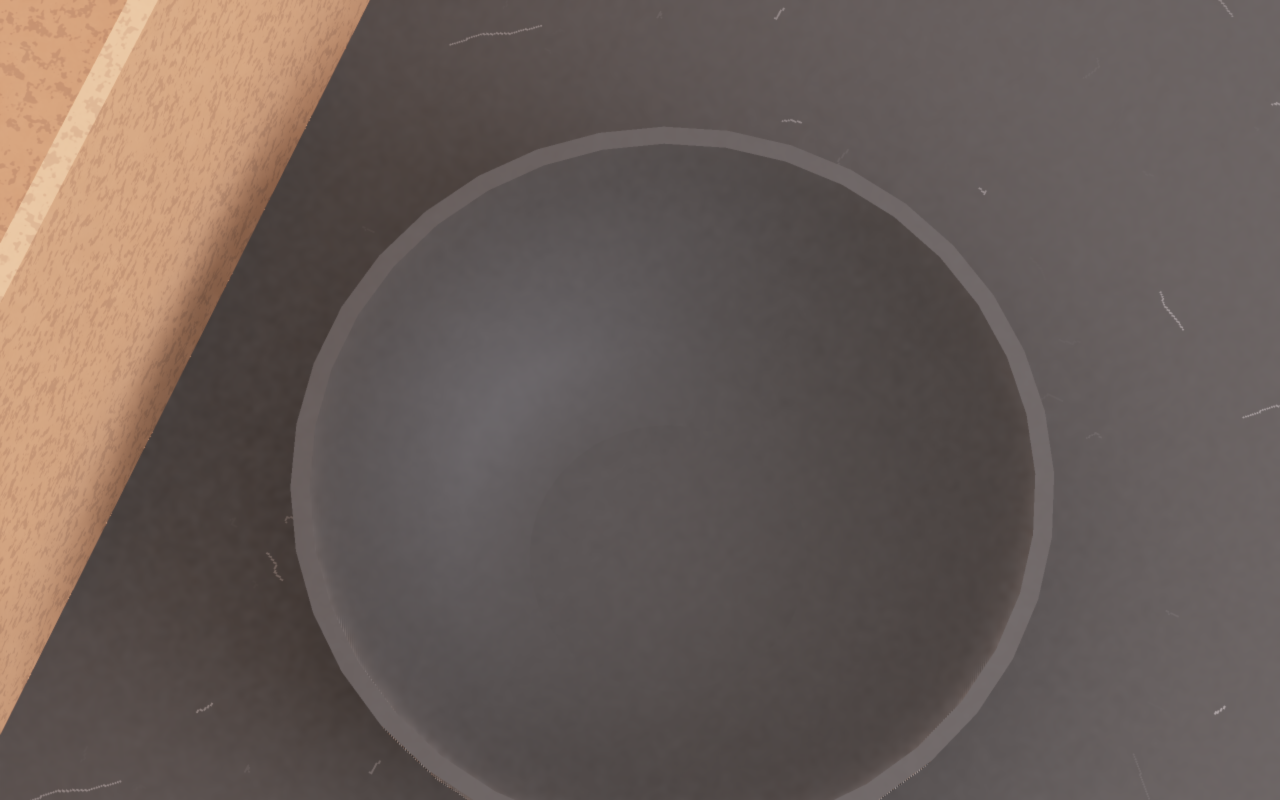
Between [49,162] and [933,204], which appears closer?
[49,162]

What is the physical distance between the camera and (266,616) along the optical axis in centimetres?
70.3

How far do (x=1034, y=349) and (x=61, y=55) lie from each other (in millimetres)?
177

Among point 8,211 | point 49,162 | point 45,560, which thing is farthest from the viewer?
point 8,211

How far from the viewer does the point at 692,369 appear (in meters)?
0.712

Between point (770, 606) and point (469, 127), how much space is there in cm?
10.2

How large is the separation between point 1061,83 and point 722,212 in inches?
2.99

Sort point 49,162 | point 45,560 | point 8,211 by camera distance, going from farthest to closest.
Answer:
point 8,211 > point 45,560 > point 49,162

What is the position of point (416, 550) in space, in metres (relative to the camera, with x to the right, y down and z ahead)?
(-0.037, 0.025, 0.694)

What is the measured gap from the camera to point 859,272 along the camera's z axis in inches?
27.34

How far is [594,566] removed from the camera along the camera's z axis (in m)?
0.702

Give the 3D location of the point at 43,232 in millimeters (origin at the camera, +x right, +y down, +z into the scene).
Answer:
(-86, -24, 600)

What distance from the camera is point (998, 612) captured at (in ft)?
2.195

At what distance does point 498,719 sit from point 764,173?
0.100 metres

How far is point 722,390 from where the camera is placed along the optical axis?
711mm

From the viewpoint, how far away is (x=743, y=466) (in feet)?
2.323

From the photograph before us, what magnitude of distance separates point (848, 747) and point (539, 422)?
0.079 metres

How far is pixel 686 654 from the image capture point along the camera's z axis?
697mm

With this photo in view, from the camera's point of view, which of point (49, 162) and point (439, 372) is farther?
point (439, 372)

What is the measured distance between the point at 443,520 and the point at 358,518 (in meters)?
0.021

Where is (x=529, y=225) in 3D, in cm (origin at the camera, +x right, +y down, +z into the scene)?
(-1.8, -2.9, 69.2)

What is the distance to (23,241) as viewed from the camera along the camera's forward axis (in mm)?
596
